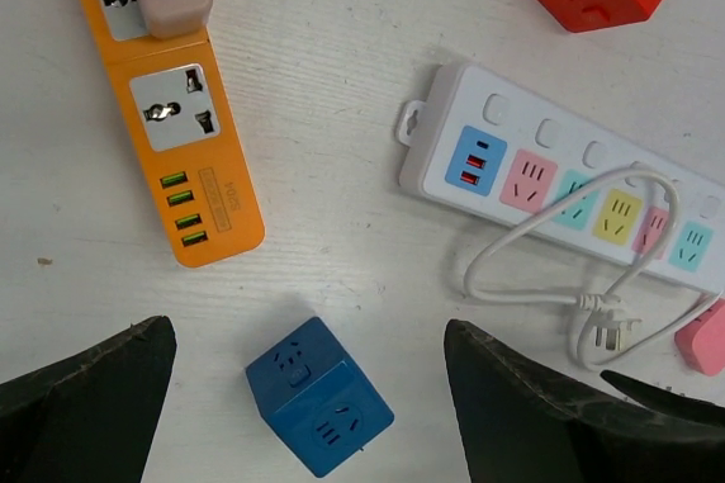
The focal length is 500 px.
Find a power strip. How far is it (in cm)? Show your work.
Pixel: (166, 80)
Opposite edges: (125, 120), (222, 85)
Size in pixels = sqrt((222 - 125)^2 + (120 - 85)^2) = 103 px
Physical size: about 4.8 cm
Depth = focal length * physical size / size in pixels = 500 * 4.8 / 103 = 23.3 cm
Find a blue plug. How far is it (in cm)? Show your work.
Pixel: (318, 402)
Opposite edges: (275, 345), (355, 451)
Size in pixels = sqrt((355 - 275)^2 + (451 - 345)^2) = 133 px
Physical size: about 8.0 cm
Depth = focal length * physical size / size in pixels = 500 * 8.0 / 133 = 30.1 cm
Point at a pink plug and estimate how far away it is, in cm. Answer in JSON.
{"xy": [707, 342], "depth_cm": 43.9}
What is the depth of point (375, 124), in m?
0.298
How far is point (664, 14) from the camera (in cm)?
33.9
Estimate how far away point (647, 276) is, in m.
0.412
